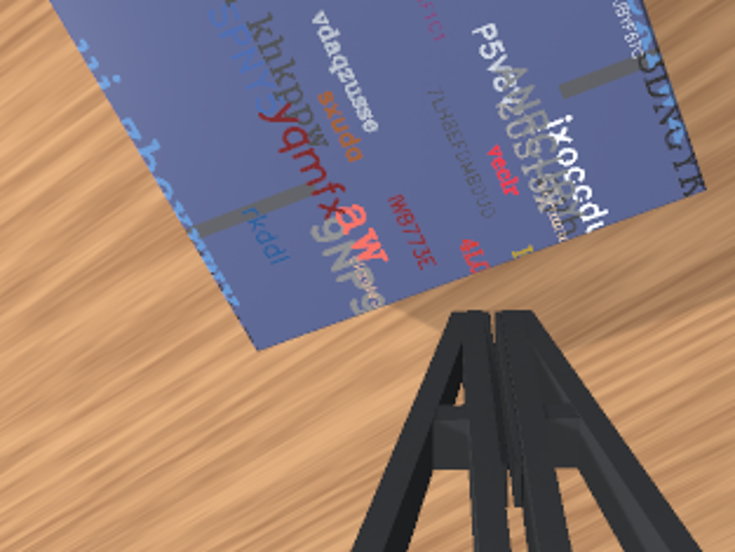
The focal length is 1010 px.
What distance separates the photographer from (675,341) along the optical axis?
0.914 feet

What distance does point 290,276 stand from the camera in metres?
0.219

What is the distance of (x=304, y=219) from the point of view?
212 millimetres

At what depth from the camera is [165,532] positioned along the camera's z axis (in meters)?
0.324

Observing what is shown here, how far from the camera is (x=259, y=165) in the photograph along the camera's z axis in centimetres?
20.6

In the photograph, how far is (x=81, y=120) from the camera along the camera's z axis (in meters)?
0.255
